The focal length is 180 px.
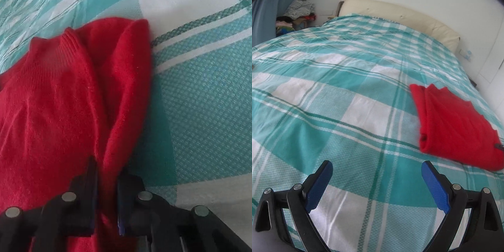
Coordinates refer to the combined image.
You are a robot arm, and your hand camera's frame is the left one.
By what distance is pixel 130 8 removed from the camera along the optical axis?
0.142 meters

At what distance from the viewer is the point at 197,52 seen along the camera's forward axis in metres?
0.097

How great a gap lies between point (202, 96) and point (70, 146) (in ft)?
0.290

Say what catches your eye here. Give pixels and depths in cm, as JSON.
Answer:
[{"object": "sweater", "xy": [50, 112], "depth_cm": 14.0}]

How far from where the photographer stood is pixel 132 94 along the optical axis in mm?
102

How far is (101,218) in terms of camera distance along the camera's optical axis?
0.285 ft

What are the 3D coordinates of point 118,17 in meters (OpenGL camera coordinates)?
(-0.004, 0.094, -0.138)

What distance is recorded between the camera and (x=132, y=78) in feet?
0.342

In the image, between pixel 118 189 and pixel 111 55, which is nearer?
pixel 118 189

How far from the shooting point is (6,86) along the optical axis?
0.732 ft

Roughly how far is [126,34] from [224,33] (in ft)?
0.214

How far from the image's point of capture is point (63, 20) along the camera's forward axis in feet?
0.738

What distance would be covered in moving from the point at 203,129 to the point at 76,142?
79 mm

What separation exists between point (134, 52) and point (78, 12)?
0.157m

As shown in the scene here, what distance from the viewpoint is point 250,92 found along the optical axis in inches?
2.98

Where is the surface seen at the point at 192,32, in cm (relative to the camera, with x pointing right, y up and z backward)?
(4.5, 5.9, -10.1)

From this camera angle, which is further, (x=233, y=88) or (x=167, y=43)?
(x=167, y=43)

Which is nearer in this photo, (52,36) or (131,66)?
(131,66)
